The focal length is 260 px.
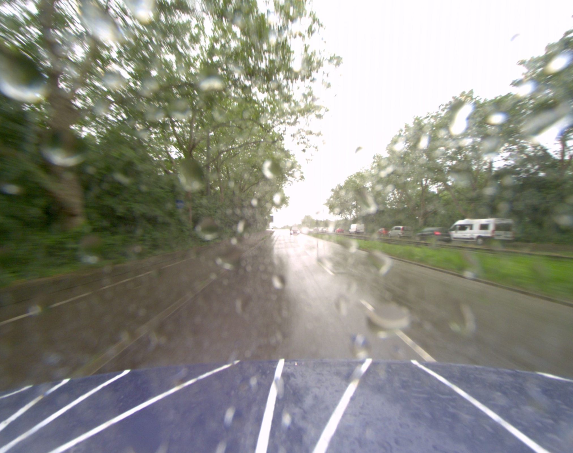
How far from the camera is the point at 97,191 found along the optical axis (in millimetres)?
9575

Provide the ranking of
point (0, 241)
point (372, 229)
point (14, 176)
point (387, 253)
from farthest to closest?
point (372, 229) > point (387, 253) > point (0, 241) > point (14, 176)

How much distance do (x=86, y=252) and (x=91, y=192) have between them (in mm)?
2217

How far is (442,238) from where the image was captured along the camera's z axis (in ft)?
80.0

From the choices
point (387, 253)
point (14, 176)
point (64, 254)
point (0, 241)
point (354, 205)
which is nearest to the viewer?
point (14, 176)

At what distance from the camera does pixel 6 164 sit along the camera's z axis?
6.36 metres

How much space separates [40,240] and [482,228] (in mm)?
30979

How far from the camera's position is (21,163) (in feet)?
22.0

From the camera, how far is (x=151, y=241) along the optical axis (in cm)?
1224

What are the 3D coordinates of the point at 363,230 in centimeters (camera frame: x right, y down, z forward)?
(1798, 93, 6062)

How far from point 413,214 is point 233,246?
139ft

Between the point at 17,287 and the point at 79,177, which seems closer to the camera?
the point at 17,287

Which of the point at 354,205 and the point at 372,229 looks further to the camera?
the point at 354,205

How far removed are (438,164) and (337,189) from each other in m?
40.1

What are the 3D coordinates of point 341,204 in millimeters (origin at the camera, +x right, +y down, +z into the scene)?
(15936, -6414, 76214)

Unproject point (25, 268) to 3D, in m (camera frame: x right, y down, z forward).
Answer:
(-7.01, 1.12, 6.78)

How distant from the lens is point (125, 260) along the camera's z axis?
34.1 ft

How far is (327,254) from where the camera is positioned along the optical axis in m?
15.6

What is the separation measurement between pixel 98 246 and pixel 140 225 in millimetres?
3718

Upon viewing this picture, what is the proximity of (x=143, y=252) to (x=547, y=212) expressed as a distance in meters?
32.6

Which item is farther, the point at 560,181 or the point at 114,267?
the point at 560,181

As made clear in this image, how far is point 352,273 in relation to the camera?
9312 mm

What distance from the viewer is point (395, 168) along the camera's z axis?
39691 millimetres
